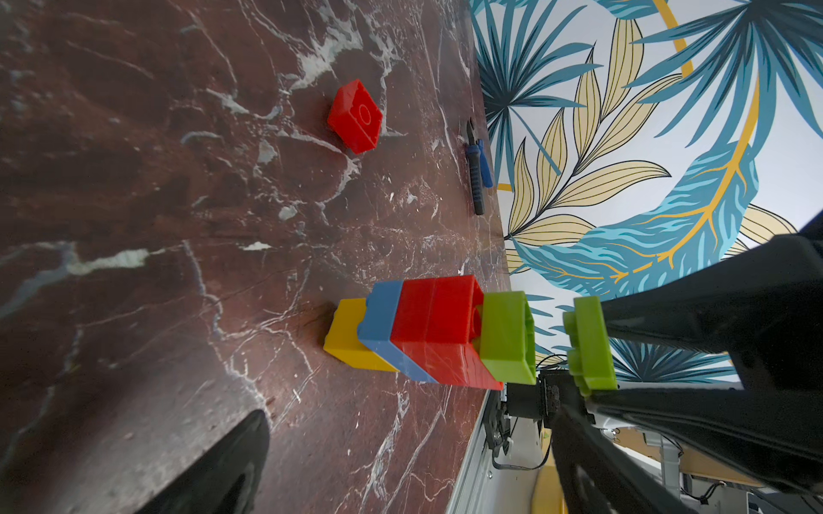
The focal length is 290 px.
The left/right gap between the gripper fingers and the red block measures 0.007 m right.
The green brick sits 0.073 m from the gripper's fingertips.
The approach-axis offset between the TCP and the red block is 0.039 m.
According to the wrist camera, the red block sits relative to the claw's center line at 0.001 m up.
